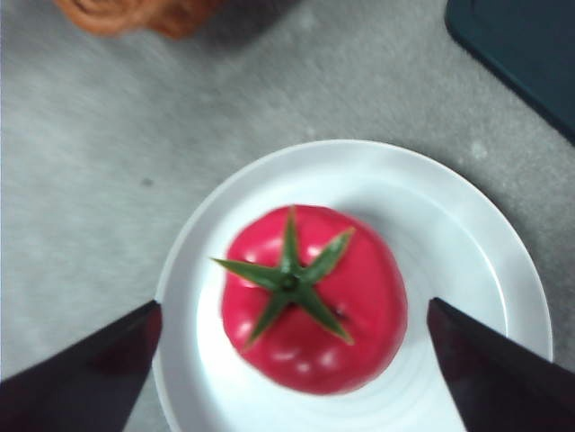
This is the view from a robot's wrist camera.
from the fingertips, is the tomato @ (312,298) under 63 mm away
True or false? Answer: true
